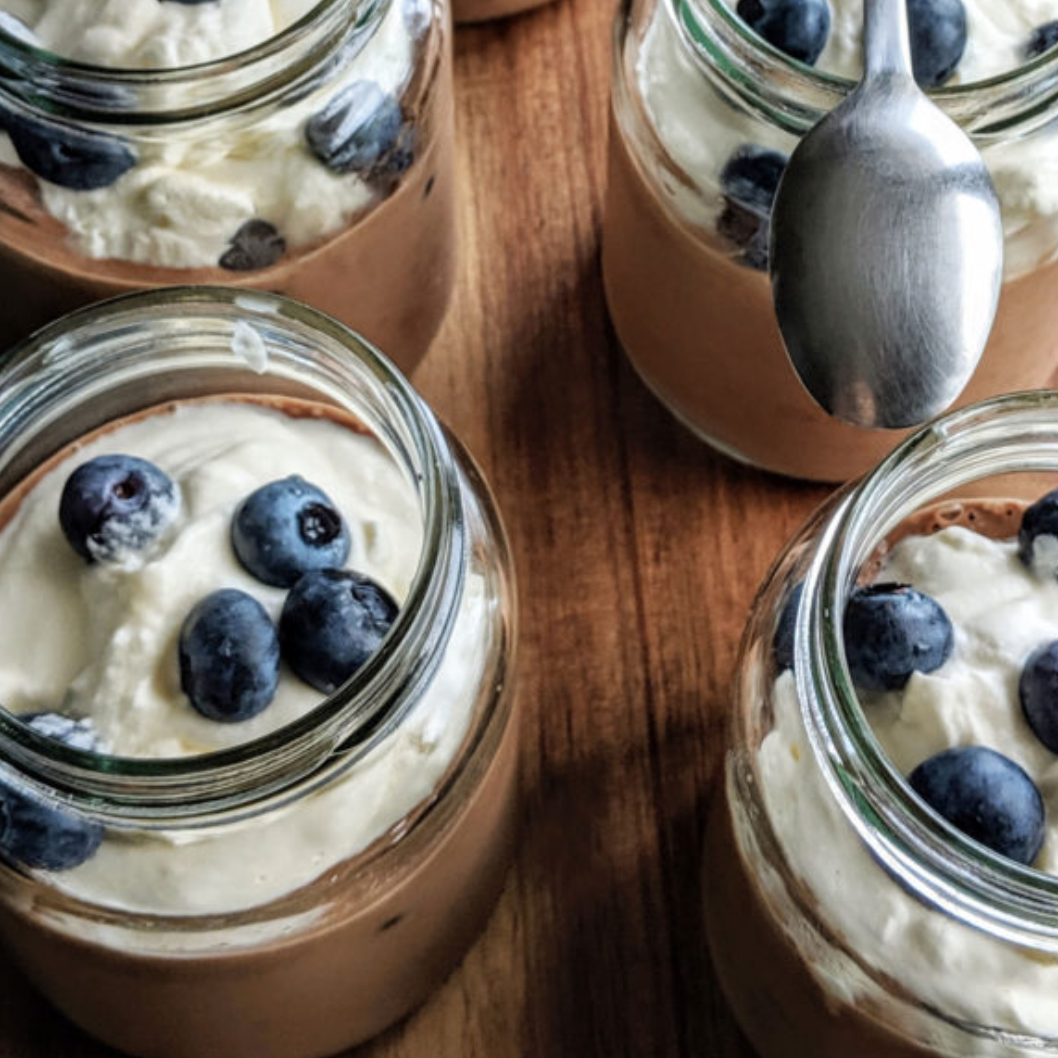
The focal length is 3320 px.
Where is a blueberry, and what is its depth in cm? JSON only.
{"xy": [26, 814], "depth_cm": 37.6}
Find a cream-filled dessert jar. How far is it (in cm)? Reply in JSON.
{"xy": [151, 725], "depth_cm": 38.6}
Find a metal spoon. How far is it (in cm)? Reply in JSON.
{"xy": [884, 141], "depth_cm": 39.9}
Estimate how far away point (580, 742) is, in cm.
45.2
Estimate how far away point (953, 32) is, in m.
0.428
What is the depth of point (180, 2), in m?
0.436
